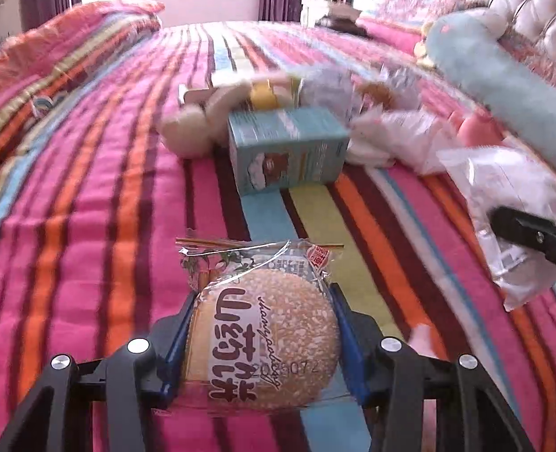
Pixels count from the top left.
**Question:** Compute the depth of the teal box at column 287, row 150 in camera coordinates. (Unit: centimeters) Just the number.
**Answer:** 18.3

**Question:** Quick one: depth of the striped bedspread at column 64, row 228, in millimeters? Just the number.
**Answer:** 166

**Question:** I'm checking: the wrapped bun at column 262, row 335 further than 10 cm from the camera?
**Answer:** no

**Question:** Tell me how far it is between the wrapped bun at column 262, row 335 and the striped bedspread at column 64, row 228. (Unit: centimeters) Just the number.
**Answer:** 18.5

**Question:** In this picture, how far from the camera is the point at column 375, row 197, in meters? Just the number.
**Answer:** 0.212

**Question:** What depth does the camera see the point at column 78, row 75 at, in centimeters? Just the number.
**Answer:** 38.1

